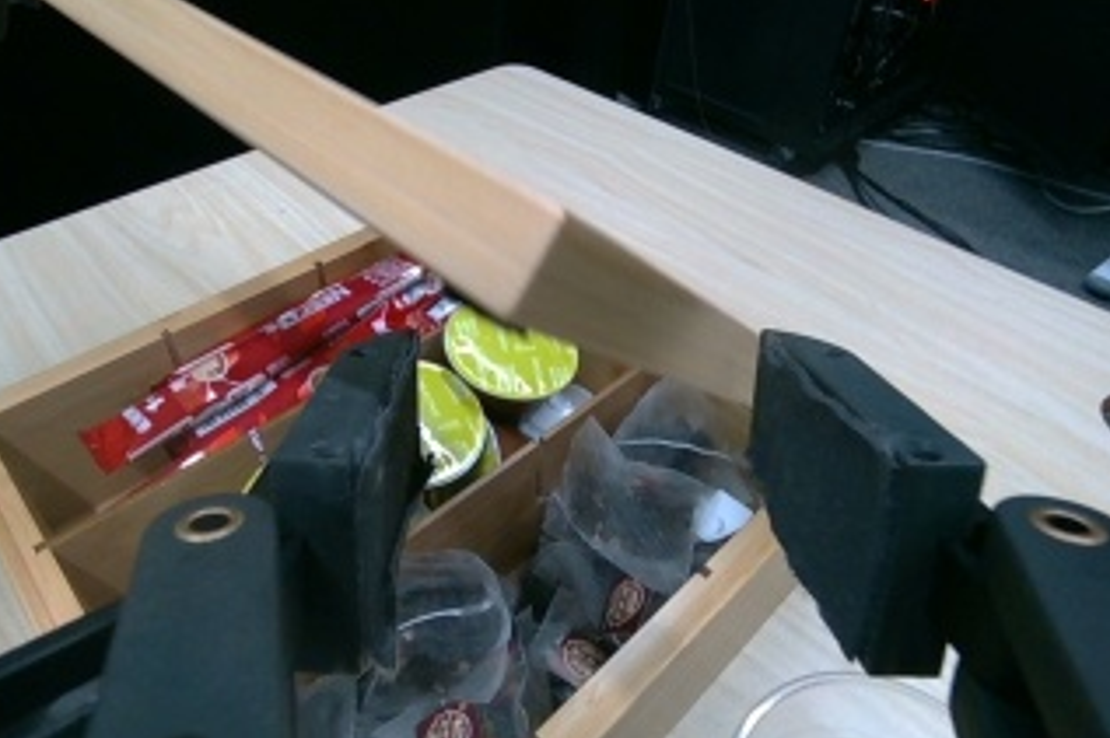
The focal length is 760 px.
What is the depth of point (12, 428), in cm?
26.9
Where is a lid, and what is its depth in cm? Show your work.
Pixel: (512, 362)
Edges: (444, 338), (570, 383)
Apparent span = sqrt((570 - 444)^2 + (383 - 338)^2) = 134 px
Physical span ≈ 5.1 cm
Depth = focal length * physical span / apparent span = 760 * 5.1 / 134 = 28.9 cm
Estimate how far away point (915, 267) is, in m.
0.472
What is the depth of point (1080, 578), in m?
0.057
